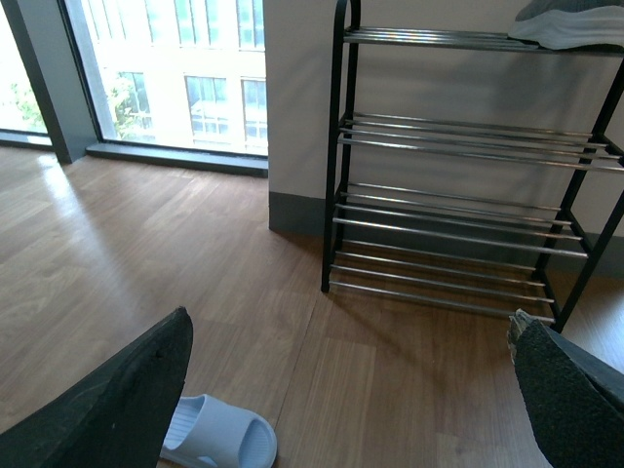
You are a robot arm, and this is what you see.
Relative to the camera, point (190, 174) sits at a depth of 1459 mm.
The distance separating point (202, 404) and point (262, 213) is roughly 677 mm.
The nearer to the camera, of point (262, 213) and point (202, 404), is point (202, 404).
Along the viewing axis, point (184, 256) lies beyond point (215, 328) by 212 mm.
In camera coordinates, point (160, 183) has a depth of 1377 mm.
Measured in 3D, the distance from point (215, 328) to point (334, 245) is 387 mm.
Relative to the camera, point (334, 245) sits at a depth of 1020 mm.
